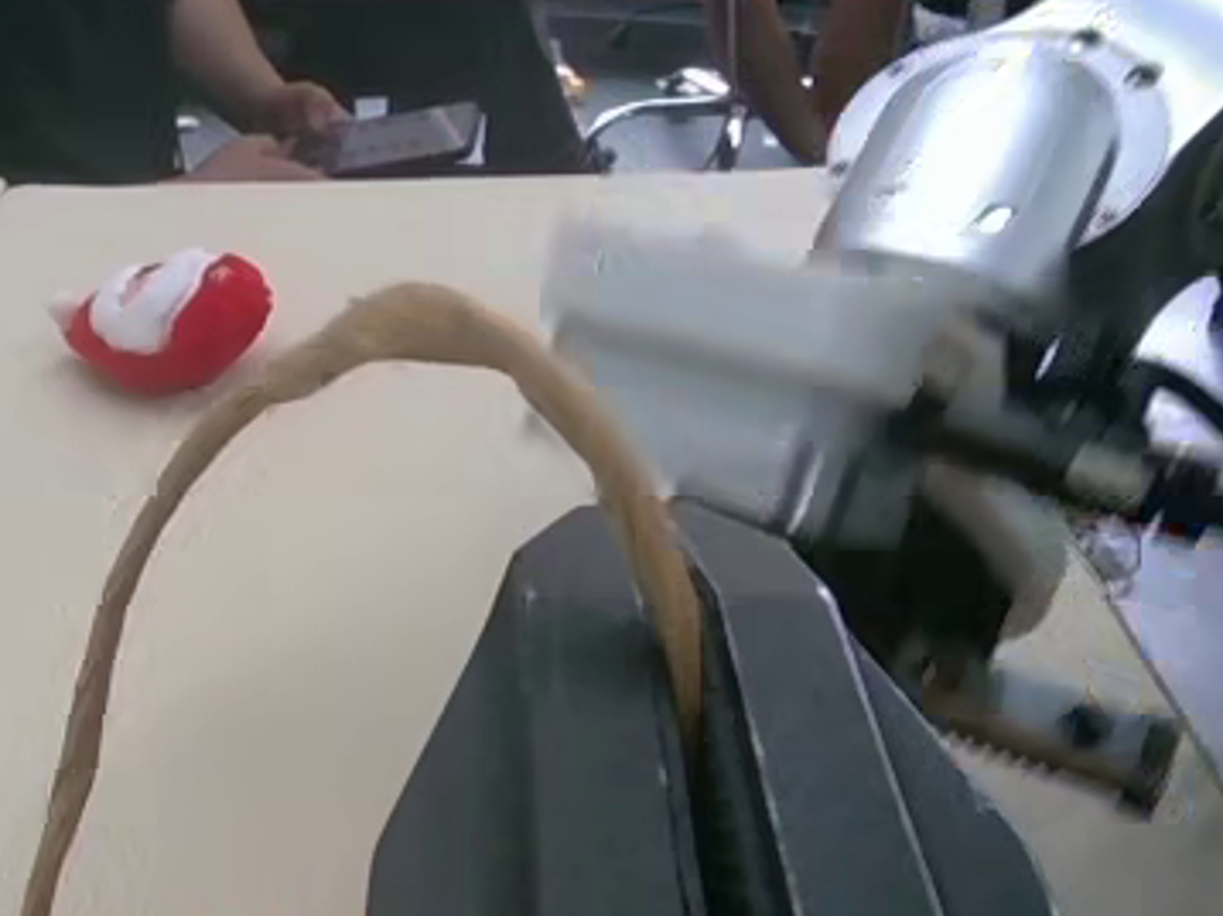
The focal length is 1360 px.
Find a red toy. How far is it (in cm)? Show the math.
Location: (169, 322)
Edges: (90, 362), (264, 283)
Size in the image = sqrt((264 - 90)^2 + (362 - 283)^2) = 191 px
Physical size: about 7.3 cm
Depth = focal length * physical size / size in the image = 1360 * 7.3 / 191 = 52.0 cm
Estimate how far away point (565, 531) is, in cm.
8.4
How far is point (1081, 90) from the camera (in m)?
0.251
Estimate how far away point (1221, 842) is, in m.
0.329
